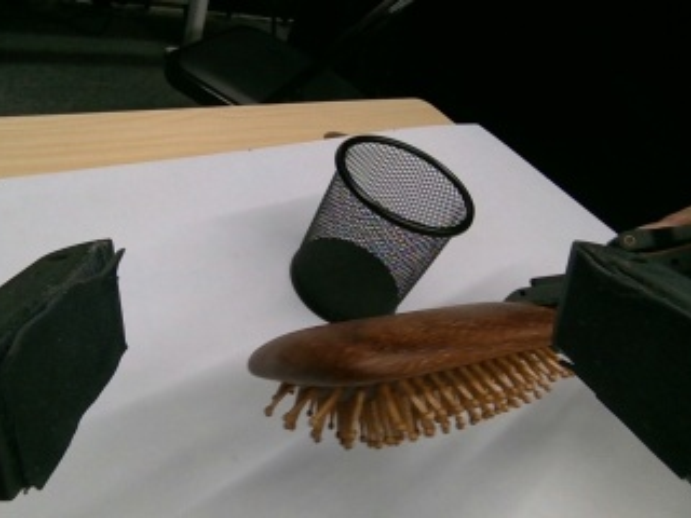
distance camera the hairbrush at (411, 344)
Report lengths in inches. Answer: 6.1 in.
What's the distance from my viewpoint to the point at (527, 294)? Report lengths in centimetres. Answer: 25.1 cm.
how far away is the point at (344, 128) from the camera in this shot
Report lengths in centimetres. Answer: 56.3 cm.
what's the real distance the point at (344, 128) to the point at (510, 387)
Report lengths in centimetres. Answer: 44.5 cm.
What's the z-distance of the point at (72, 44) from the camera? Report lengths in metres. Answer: 1.621 m.
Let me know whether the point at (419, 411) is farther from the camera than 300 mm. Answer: No.
